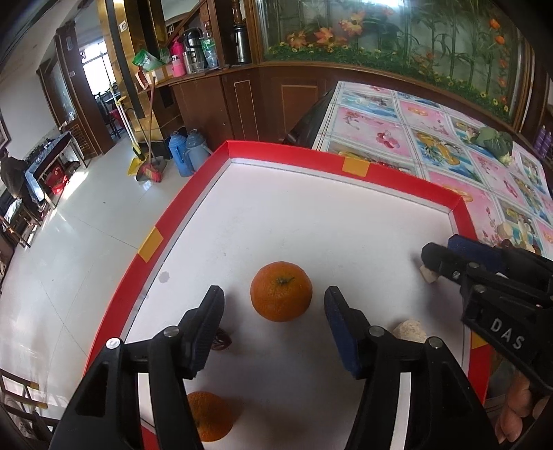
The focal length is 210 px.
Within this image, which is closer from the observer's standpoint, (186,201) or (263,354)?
(263,354)

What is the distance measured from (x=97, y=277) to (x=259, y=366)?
154.0cm

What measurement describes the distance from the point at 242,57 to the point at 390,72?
93.1 centimetres

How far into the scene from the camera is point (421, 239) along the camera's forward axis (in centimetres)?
15.8

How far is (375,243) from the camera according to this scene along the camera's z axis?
6.17 inches

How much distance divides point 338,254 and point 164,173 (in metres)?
1.873

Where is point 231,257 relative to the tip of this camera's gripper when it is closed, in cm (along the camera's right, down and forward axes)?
(-3.2, -1.8, 2.4)

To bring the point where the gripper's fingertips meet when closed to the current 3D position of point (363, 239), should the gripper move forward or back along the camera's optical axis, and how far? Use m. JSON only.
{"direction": "forward", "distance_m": 0.029}

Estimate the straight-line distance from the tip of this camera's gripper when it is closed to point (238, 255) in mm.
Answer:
41

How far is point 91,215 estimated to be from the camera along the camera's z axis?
1.460m

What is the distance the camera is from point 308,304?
0.113 meters

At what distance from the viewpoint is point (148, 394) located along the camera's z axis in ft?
0.305

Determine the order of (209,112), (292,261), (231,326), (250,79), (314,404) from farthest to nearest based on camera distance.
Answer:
(209,112)
(250,79)
(292,261)
(231,326)
(314,404)

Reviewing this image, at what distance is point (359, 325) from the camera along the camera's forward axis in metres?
0.079

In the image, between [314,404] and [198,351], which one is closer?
[198,351]

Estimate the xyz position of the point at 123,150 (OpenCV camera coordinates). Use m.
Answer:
(-2.043, -1.142, 2.199)

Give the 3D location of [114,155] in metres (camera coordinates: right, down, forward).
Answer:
(-2.186, -1.077, 2.172)

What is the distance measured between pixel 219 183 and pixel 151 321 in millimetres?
142

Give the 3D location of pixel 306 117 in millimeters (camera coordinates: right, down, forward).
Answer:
(59, -214, 348)

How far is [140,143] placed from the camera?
1.685 metres

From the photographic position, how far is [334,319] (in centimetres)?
9.4

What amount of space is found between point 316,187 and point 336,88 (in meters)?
0.402

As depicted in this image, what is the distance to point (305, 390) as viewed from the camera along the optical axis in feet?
0.324

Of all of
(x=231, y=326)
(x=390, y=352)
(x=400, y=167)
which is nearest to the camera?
(x=390, y=352)

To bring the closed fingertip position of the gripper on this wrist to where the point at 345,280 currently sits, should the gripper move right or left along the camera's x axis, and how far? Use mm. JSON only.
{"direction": "right", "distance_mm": 50}

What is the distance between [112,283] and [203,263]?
4.376 ft

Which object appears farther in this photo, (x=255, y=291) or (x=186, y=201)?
(x=186, y=201)
